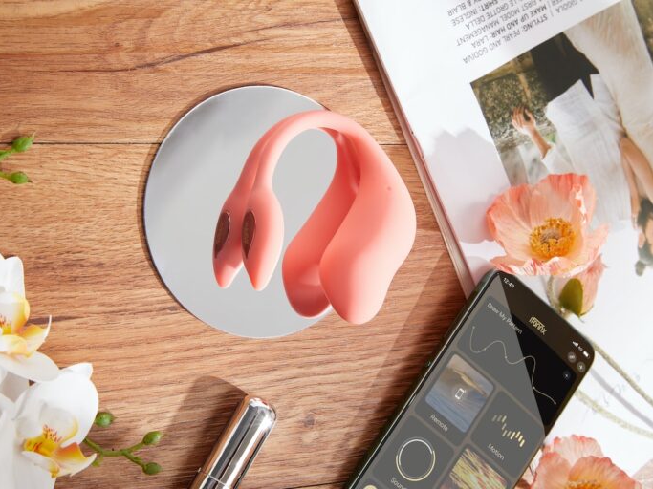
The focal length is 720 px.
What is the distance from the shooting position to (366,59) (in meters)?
0.46

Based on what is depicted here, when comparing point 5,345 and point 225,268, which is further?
point 225,268

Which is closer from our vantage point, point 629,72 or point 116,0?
point 116,0

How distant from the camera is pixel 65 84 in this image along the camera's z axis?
41 cm

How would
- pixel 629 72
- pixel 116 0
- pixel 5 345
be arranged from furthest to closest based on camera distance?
pixel 629 72 → pixel 116 0 → pixel 5 345

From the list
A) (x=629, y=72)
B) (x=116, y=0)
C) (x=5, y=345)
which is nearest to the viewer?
(x=5, y=345)

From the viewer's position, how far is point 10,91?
40 cm

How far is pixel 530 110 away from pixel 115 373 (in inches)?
12.5

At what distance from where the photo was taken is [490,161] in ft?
1.59

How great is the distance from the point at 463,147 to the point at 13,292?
11.4 inches

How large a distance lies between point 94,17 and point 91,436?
0.24m

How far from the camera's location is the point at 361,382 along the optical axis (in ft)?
1.53

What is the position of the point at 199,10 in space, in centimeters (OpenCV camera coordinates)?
(-8, -14, 43)

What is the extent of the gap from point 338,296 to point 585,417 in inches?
9.5

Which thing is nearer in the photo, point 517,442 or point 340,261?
point 340,261

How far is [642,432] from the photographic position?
1.68 ft

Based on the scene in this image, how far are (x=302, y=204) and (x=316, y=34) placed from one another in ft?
0.35

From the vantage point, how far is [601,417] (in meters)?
0.51

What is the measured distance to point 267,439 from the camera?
45cm

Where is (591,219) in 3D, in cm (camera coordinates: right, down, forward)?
(18, -2, 49)

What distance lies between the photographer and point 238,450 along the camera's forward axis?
1.39ft

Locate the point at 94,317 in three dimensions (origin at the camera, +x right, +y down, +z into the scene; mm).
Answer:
(-136, 43, 416)

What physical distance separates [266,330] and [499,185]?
0.61 feet
